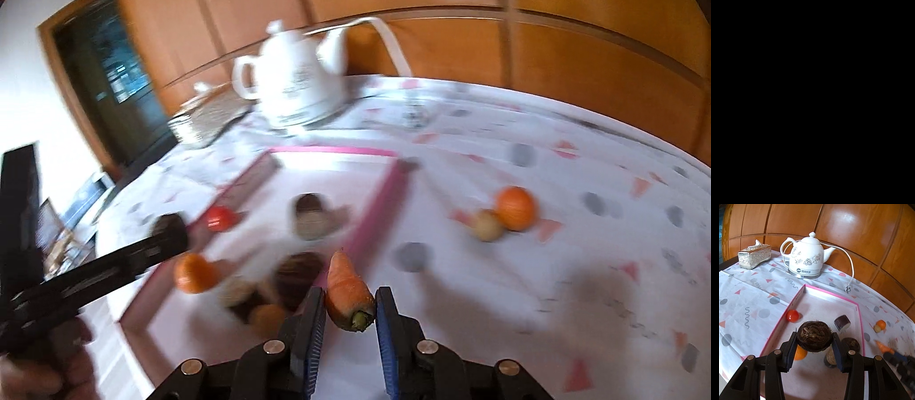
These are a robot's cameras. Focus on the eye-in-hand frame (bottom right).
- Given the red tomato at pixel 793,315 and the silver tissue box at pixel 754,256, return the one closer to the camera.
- the red tomato
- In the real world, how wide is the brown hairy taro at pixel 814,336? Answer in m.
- 0.042 metres
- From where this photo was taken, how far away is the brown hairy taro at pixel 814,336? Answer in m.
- 0.102 metres
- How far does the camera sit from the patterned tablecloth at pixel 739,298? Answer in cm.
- 21.9 centimetres
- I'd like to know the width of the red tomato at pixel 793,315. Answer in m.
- 0.029 metres
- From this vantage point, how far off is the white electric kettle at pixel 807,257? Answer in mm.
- 307 millimetres
